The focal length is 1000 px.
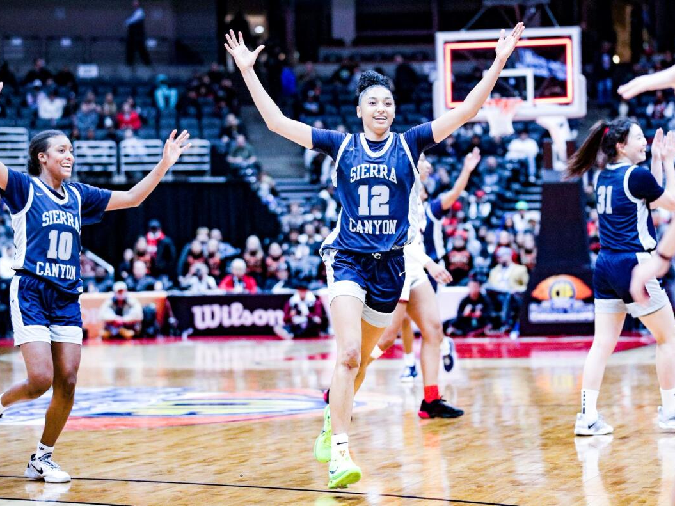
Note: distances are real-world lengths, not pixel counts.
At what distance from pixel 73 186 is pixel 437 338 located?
3155 millimetres

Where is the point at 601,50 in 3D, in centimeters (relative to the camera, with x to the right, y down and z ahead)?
(695, -532, 2643)

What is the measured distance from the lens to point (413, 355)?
10.0 m

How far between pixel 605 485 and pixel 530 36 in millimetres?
11590

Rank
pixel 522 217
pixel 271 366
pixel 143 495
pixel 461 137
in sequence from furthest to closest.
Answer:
pixel 461 137
pixel 522 217
pixel 271 366
pixel 143 495

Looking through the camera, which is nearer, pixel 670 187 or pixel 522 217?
pixel 670 187

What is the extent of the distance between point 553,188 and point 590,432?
882cm

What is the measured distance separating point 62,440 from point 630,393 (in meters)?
4.73

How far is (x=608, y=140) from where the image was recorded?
6.62 meters

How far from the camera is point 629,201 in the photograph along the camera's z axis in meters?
6.51

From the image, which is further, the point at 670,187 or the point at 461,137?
the point at 461,137

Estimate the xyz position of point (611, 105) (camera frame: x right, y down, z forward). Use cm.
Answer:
(668, -360, 2450)

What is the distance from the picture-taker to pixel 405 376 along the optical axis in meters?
9.88

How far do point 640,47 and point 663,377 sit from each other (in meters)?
21.9

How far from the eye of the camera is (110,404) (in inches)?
344

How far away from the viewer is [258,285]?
1786 cm

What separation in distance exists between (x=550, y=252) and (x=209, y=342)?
5.55 meters

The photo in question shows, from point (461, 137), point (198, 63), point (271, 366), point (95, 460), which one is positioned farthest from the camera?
point (198, 63)

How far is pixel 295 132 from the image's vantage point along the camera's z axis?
550 cm

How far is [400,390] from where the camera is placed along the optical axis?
30.3ft

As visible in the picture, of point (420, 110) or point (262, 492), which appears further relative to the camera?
point (420, 110)

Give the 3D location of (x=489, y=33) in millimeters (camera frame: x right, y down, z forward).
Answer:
(2398, -3471, 15887)

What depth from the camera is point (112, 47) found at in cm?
2763
